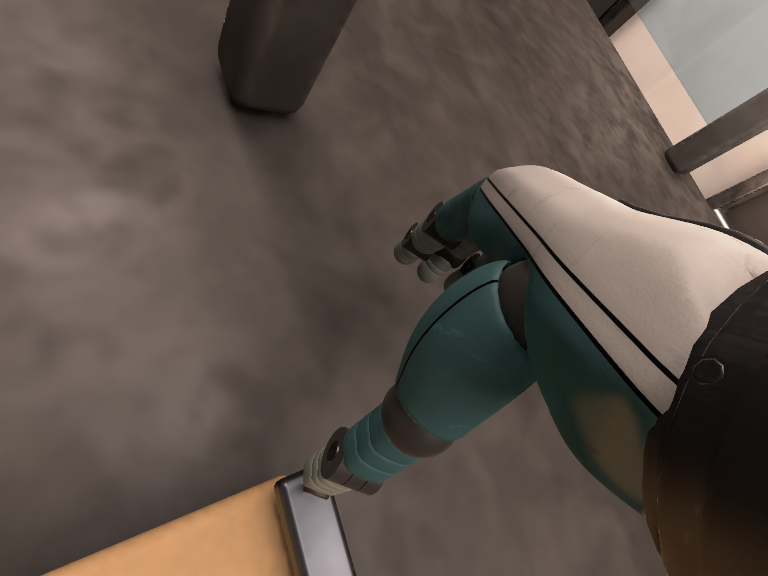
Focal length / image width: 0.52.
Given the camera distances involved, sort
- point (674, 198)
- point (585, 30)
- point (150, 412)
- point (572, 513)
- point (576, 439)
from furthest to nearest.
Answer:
1. point (585, 30)
2. point (674, 198)
3. point (572, 513)
4. point (150, 412)
5. point (576, 439)

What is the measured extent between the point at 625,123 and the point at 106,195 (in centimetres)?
75.9

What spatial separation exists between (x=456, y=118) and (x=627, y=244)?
364 millimetres

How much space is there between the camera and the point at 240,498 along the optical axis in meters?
0.153

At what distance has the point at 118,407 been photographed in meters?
0.164

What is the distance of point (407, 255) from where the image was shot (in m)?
0.208

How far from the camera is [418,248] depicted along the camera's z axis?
0.640 ft

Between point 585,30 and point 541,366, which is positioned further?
point 585,30

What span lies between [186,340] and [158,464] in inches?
2.06

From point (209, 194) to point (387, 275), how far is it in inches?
4.55

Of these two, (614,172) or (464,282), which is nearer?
(464,282)

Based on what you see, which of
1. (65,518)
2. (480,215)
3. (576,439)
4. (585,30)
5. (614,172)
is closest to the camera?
(576,439)

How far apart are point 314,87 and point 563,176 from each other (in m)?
0.245

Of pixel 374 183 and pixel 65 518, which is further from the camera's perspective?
pixel 374 183

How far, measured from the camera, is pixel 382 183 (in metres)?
0.301

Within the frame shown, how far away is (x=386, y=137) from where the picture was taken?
324 mm

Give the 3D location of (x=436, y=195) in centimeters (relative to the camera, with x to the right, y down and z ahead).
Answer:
(4.2, -7.5, 32.9)

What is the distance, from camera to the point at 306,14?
0.206m

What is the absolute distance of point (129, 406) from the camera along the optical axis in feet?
0.544

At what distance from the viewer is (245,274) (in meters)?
0.215

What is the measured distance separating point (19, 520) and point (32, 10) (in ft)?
0.785

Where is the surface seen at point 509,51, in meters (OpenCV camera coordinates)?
(0.164, -0.309, 0.533)

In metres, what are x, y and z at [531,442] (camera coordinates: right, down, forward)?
(0.100, 0.105, 0.278)
